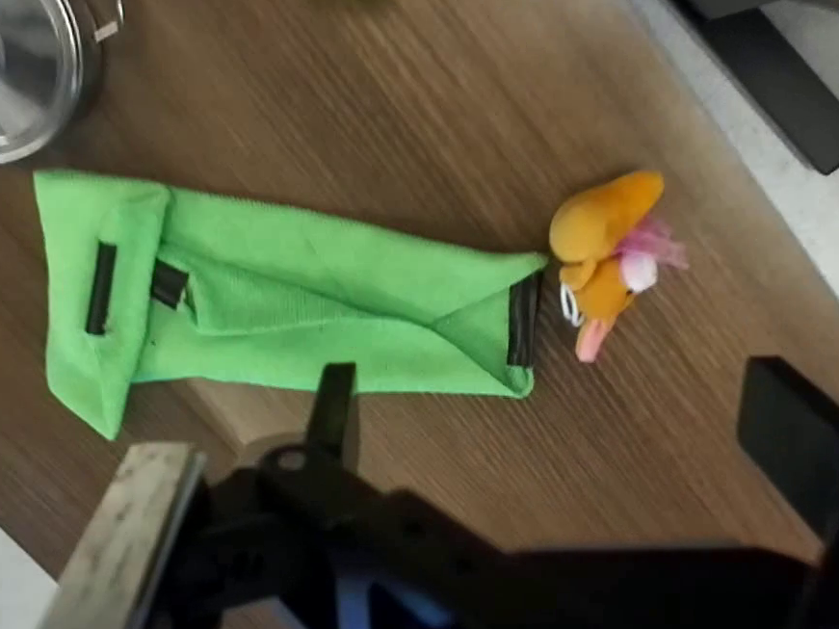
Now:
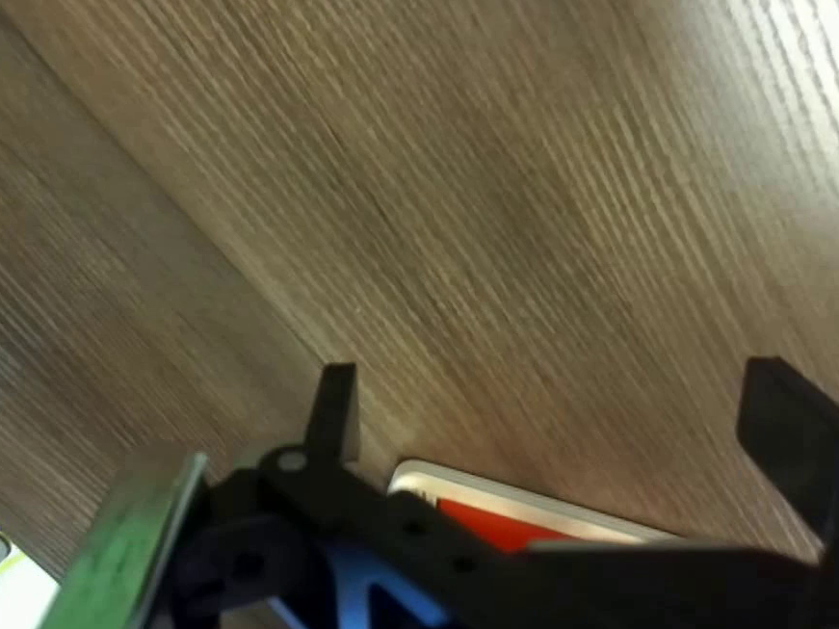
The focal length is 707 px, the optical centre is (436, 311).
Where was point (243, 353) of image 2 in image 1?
hidden
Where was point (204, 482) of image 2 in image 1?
on the gripper
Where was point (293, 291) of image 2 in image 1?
hidden
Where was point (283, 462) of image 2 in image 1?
on the gripper
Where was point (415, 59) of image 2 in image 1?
[436, 445]
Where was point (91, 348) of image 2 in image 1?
hidden
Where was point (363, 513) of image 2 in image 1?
on the gripper
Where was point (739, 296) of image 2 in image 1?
hidden
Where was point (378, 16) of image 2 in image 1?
[414, 426]
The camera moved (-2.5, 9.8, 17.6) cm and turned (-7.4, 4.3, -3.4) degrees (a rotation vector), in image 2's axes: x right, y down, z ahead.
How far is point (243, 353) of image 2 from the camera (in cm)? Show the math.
In image 1: hidden, so can't triangulate
Estimated depth ≈ 25.8 cm
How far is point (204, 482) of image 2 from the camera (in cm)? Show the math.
In image 1: it moves with the camera, so can't triangulate
Estimated depth ≈ 11.1 cm
